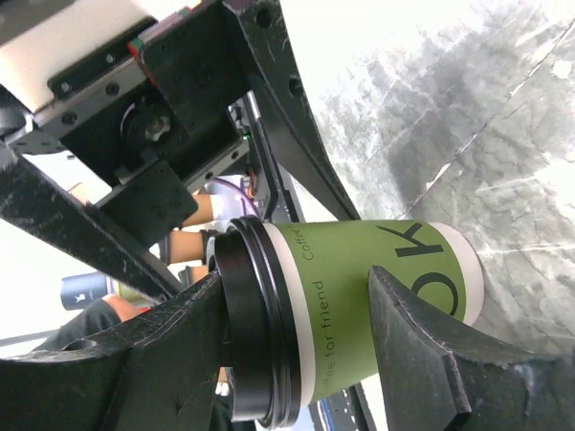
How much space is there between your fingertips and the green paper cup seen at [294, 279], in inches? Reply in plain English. Measured from the fingertips, the green paper cup seen at [294, 279] is 0.5 in away.
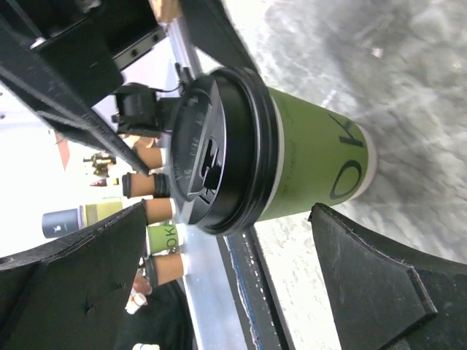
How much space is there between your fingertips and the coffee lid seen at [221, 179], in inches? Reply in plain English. Measured from the fingertips, the coffee lid seen at [221, 179] is 1.3 in away.
